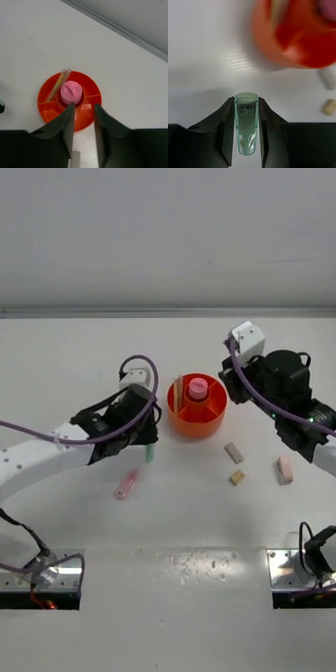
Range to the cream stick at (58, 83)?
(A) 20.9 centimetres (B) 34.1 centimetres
(B)
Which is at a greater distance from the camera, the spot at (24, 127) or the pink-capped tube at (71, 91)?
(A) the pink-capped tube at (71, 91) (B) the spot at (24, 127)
(B)
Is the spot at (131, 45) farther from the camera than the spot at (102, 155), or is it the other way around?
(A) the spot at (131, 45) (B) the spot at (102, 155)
(A)
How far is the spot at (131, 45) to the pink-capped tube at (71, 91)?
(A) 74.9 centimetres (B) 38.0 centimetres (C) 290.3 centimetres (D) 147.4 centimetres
(B)
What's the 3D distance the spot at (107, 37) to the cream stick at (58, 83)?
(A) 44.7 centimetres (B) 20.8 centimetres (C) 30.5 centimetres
(C)
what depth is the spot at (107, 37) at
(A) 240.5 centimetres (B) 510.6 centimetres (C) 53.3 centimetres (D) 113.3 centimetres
(C)
